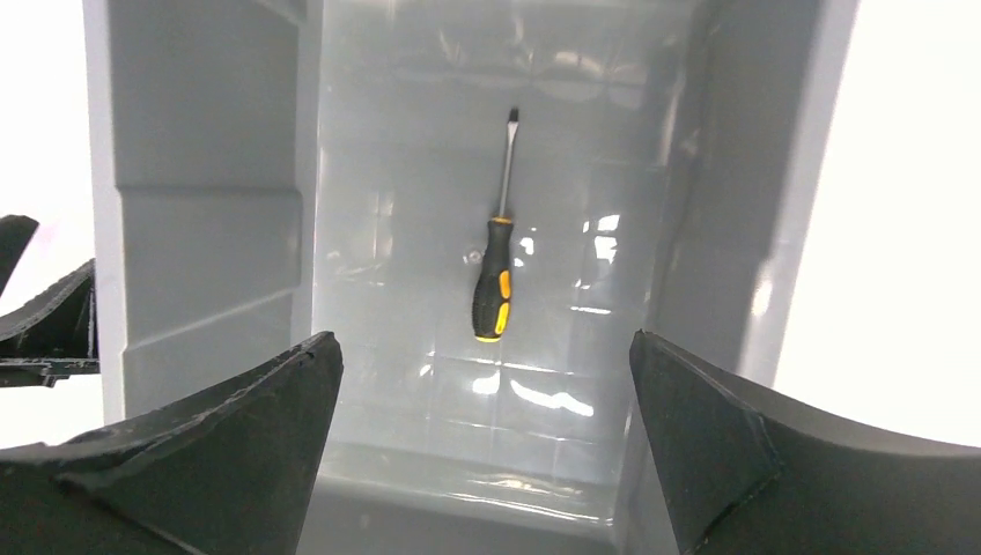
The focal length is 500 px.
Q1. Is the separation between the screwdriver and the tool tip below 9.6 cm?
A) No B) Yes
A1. A) No

